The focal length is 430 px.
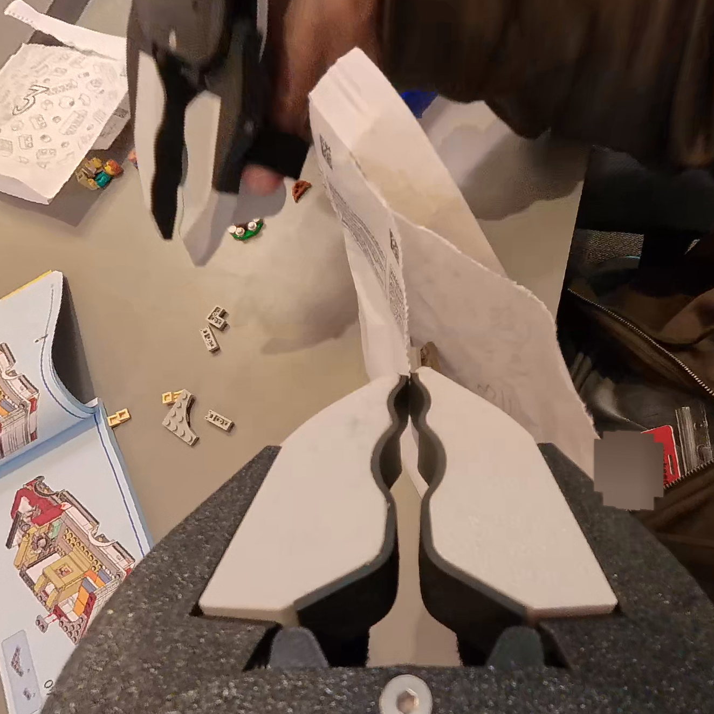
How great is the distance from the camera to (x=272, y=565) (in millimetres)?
68

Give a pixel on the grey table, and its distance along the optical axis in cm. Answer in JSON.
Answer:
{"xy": [284, 282], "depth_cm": 38.5}

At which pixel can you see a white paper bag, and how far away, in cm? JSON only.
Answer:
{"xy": [452, 282], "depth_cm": 13.5}

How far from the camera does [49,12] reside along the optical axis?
595mm

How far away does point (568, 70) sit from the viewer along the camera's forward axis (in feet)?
0.92

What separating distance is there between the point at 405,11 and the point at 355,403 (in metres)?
0.24

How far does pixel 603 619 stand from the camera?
54mm

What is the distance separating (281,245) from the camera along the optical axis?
401 millimetres

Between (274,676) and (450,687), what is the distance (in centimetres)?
2.1

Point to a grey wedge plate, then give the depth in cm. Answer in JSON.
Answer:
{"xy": [181, 417], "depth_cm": 35.4}

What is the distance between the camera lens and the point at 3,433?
345 millimetres

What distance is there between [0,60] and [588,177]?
2.142 ft

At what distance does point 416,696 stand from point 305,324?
32.8 centimetres

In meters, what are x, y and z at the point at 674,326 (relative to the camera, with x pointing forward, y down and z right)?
(0.317, -0.022, 0.251)

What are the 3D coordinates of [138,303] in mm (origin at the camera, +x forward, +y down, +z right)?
(411, -40, -184)

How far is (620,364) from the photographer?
0.36m

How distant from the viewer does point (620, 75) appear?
0.28 metres

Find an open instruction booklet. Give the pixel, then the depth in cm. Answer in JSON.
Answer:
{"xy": [4, 423], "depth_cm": 34.4}
